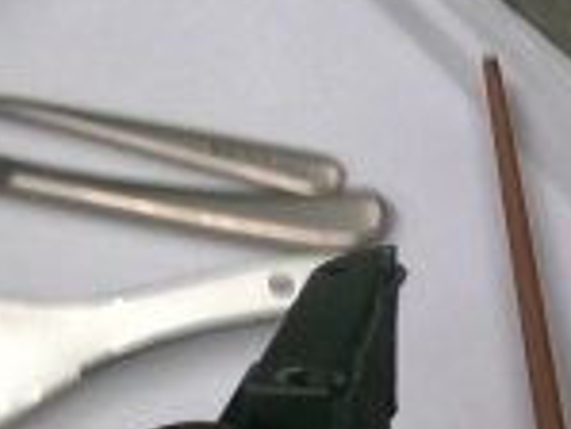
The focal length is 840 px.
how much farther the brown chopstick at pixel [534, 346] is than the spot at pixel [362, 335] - 102 mm
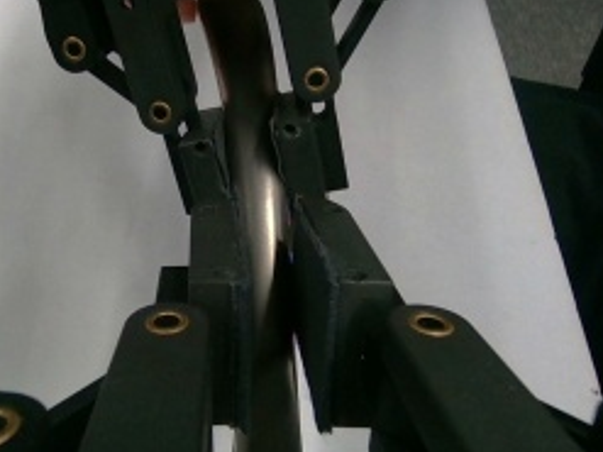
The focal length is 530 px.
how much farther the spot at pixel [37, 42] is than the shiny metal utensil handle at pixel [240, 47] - 112 mm
